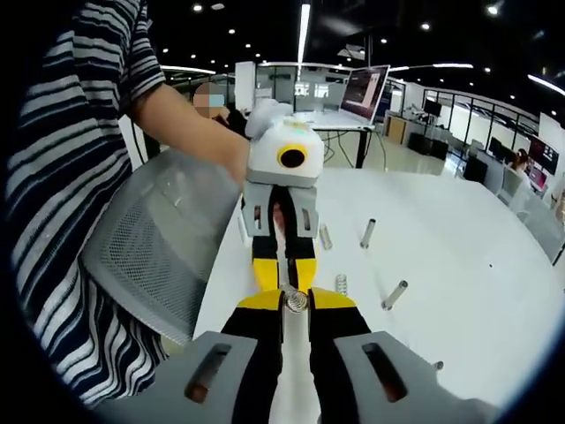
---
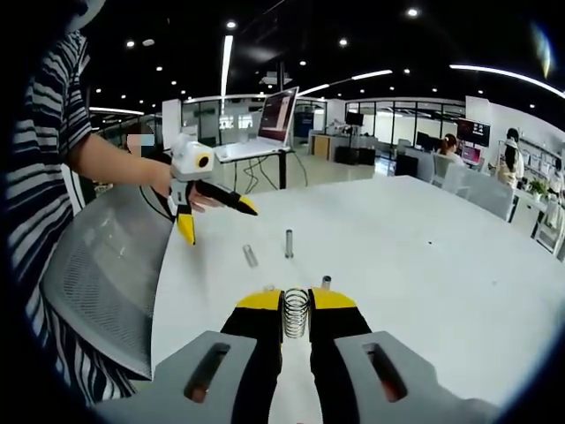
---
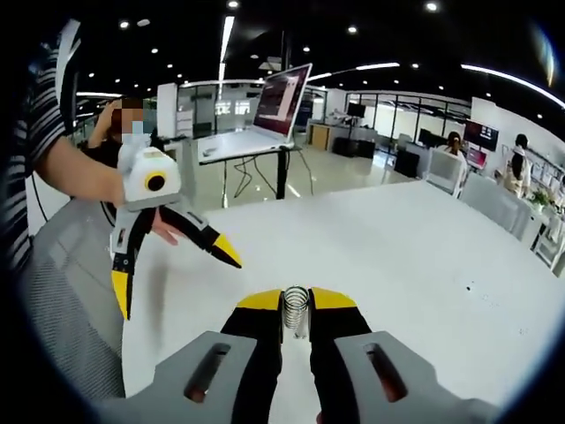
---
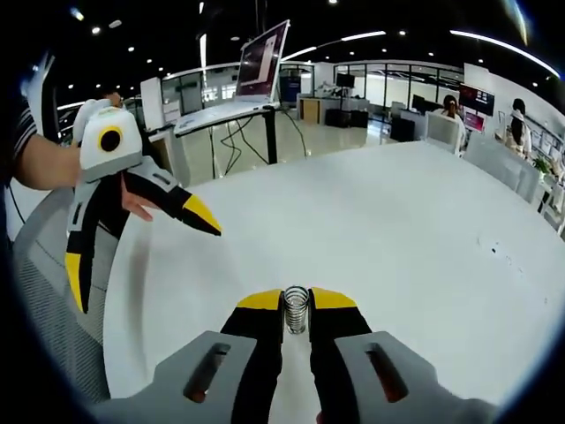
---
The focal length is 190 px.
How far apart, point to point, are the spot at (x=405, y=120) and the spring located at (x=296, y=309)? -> ~481 cm
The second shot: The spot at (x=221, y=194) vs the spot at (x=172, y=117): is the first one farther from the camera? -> no
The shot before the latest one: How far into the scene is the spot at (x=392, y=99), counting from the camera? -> ~437 cm
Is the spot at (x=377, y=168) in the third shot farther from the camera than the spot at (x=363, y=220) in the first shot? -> yes
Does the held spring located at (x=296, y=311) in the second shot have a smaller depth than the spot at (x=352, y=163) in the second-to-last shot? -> yes
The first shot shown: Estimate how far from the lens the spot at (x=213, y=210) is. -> ~39 cm
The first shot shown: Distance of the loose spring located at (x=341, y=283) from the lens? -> ~25 cm
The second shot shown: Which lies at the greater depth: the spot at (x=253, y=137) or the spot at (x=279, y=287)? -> the spot at (x=253, y=137)
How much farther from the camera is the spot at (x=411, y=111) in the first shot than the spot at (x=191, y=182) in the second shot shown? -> 374 cm
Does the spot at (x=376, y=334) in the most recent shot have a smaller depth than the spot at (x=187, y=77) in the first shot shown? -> yes
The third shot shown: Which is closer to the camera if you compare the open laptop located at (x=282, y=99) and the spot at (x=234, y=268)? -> the spot at (x=234, y=268)
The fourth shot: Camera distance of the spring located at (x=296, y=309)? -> ~11 cm
